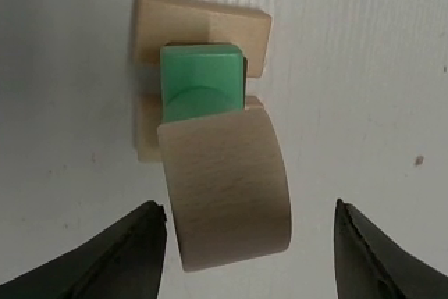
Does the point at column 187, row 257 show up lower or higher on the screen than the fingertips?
Lower
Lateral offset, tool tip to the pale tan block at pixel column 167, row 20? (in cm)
Left by 4.0 cm
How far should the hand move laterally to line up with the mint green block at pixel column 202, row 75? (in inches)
Left by 0.8 in
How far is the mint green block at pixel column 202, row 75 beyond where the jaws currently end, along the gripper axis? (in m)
About 0.070 m
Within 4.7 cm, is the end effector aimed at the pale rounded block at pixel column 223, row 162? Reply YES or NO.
YES
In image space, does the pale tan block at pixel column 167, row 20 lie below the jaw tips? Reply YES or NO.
NO
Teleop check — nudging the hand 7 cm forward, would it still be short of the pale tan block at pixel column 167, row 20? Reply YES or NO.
YES
